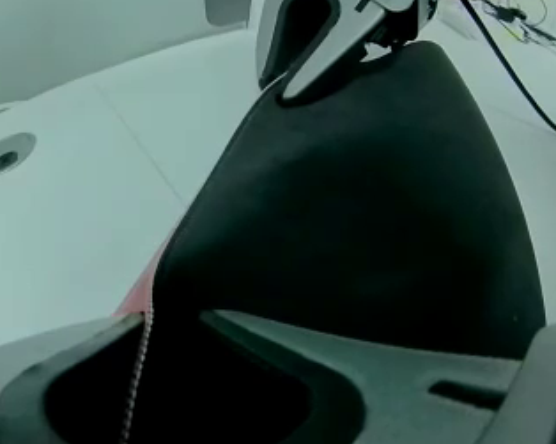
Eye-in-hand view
depth from camera for the surface at x=41, y=222
Answer in meters. A rough figure will do.
Answer: 0.14 m
Along the viewing direction, how far away is the surface at x=139, y=137 in meters? A rough figure will do.
Answer: 0.20 m
Can you estimate how far the surface at x=133, y=232 is from the surface at x=45, y=271 in meters? A rough figure will do.
Answer: 0.06 m
Depth to the surface at x=301, y=68, please. Answer in meters. A rough figure will do.
Answer: 0.19 m
